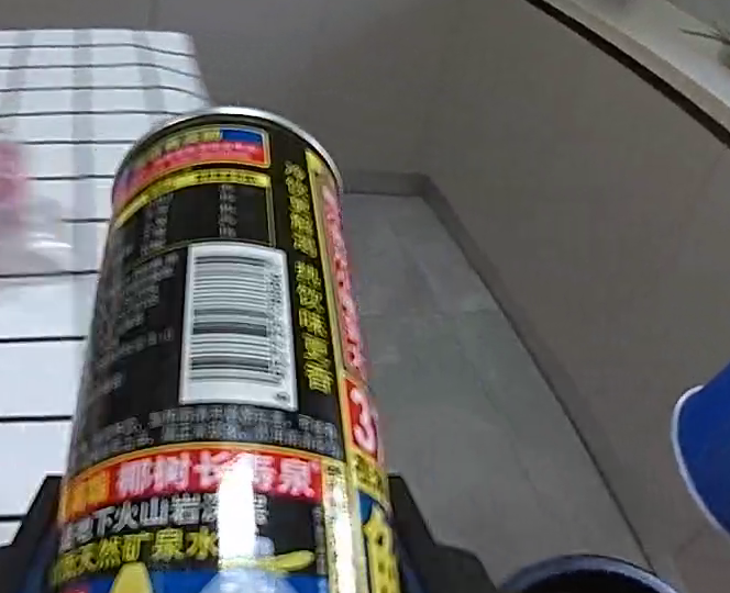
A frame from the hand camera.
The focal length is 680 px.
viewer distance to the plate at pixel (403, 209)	can't see any plate
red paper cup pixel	not in frame
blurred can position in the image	(216, 487)
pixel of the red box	no red box in this image
